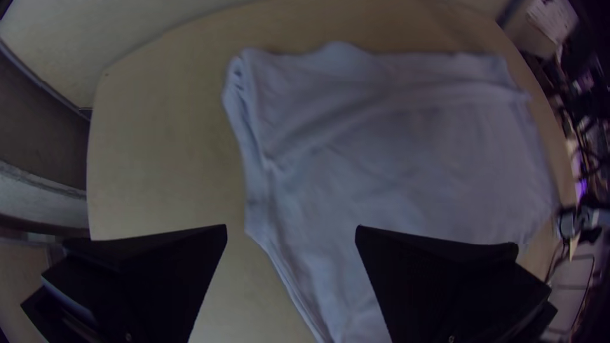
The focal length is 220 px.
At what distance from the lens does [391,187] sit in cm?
23.6

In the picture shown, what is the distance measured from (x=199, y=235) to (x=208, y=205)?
174 mm

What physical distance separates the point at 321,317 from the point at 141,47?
1.892ft

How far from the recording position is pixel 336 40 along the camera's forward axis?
307mm

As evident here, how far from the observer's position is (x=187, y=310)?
0.208 feet

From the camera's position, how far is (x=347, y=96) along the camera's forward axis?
264mm

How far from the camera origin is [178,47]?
31.9cm

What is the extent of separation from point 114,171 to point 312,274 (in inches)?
12.48

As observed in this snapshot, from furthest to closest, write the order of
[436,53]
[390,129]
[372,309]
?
1. [436,53]
2. [390,129]
3. [372,309]

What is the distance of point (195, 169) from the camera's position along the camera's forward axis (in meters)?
0.25

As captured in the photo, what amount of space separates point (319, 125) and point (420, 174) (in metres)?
0.14

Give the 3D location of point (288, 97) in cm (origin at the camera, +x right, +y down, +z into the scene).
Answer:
(-0.3, -9.6, 26.3)

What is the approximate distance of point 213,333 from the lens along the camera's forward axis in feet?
0.64

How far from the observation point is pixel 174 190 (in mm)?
246

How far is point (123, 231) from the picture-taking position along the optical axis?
0.759 ft

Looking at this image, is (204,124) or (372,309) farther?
(204,124)

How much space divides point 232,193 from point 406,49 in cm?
36.9

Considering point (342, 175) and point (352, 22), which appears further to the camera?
point (352, 22)

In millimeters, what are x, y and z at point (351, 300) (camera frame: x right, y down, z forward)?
(66, 137, 204)

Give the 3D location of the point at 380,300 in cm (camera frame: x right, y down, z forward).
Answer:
(3.8, 5.4, 7.7)

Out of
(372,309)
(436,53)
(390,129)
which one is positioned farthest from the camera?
(436,53)

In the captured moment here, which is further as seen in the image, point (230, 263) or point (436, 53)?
point (436, 53)

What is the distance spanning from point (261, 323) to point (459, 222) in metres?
0.27
